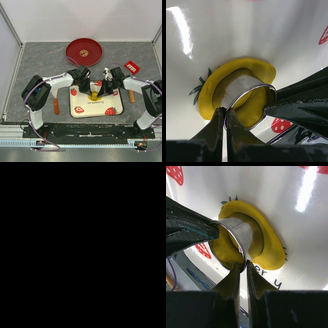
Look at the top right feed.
**Question:** Should you shift left or right to be lined up with the dough at (x=213, y=85)?
**Answer:** left

**Question:** how much further forward from fingertips to the dough at (x=213, y=85)
No need to be exact.
**Answer:** around 20 mm

